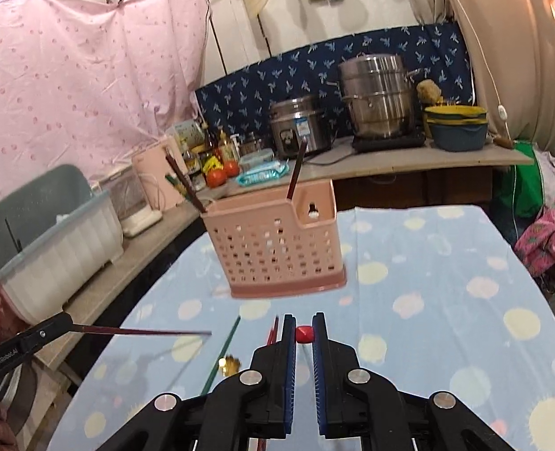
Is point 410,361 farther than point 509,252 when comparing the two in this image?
No

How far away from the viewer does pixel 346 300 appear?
36.1 cm

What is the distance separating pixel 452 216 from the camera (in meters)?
0.479

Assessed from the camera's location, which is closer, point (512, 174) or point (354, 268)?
point (354, 268)

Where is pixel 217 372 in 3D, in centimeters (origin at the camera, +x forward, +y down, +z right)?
(30.3, 17.9, -7.9)

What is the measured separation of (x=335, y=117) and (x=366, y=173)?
65.4 cm

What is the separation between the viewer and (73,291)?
1.714 feet

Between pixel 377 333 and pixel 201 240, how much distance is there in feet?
1.738

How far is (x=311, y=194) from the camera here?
0.403 m

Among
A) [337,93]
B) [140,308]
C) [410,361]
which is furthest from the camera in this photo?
[337,93]

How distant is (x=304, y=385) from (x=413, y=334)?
0.137 meters

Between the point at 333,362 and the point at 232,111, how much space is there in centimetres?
157.7

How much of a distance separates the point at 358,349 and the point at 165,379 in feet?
0.844

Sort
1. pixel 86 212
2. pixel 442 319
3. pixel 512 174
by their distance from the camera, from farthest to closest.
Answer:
pixel 512 174
pixel 86 212
pixel 442 319

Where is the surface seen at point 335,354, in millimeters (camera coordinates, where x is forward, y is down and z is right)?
(83, 42, 19)

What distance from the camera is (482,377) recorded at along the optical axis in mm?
185

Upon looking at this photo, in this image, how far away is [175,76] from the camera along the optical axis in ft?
4.034

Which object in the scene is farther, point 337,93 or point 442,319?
point 337,93

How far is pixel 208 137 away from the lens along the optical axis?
140.7cm

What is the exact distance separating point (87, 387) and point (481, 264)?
0.663 metres

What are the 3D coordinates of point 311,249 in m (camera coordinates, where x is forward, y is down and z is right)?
(0.377, 0.033, 0.047)

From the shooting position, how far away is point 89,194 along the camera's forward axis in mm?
698

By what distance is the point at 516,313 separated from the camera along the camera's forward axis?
23.0 cm
